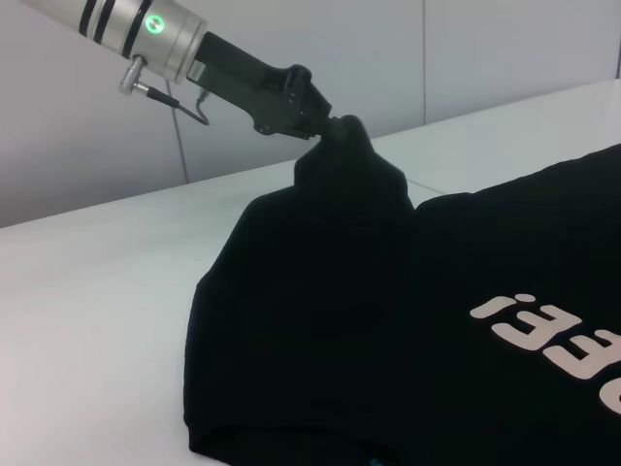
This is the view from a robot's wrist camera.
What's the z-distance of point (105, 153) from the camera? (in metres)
0.76 m
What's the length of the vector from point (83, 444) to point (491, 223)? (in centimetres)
38 cm
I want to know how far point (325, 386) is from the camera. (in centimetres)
35 cm
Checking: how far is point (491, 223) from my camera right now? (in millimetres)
542 mm
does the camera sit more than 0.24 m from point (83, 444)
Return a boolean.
True
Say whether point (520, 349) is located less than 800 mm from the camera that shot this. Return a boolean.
True
